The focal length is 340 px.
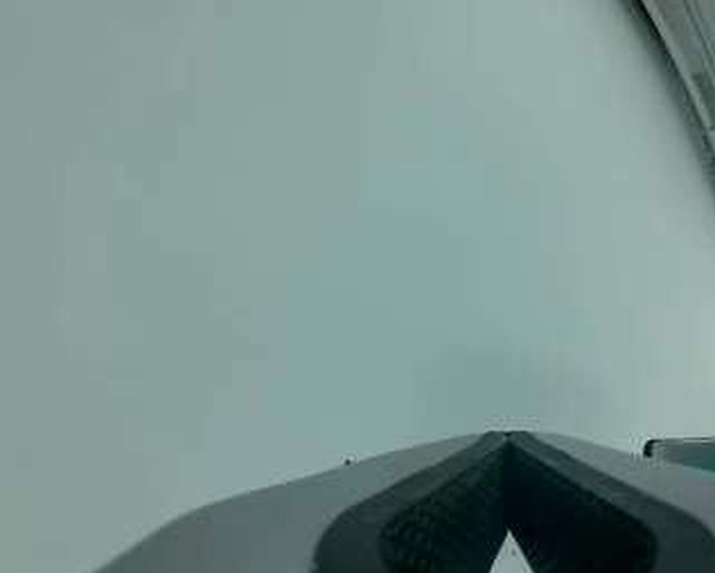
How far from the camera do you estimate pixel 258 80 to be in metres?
0.275

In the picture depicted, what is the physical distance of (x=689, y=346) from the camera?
727mm

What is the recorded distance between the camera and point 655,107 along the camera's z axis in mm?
695

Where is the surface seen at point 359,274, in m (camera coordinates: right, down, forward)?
(0.002, -0.011, 0.307)

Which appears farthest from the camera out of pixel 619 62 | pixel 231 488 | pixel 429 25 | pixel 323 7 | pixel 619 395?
pixel 619 62

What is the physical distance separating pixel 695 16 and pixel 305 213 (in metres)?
1.493

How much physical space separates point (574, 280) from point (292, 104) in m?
0.442

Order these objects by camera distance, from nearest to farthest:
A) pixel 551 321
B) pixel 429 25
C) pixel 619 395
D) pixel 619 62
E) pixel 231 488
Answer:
pixel 231 488 → pixel 429 25 → pixel 551 321 → pixel 619 395 → pixel 619 62

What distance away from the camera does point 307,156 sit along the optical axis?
0.292 m

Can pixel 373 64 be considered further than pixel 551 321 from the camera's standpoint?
No

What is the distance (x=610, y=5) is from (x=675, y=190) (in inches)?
25.02

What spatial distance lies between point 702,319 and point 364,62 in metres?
1.415

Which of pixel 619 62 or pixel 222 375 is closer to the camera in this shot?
pixel 222 375

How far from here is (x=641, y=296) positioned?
1.835 feet

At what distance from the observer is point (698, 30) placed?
61.5cm

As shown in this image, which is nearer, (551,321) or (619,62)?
(551,321)

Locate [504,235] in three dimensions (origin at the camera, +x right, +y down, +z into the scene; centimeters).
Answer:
(17.4, -6.3, 38.4)

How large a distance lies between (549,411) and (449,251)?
0.274 m

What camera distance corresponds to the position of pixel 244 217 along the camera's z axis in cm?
27.2

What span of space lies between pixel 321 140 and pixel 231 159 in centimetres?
7.7

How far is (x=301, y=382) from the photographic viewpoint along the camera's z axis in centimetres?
28.1

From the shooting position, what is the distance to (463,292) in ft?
1.160

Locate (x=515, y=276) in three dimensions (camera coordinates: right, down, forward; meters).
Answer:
(0.191, -0.012, 0.389)
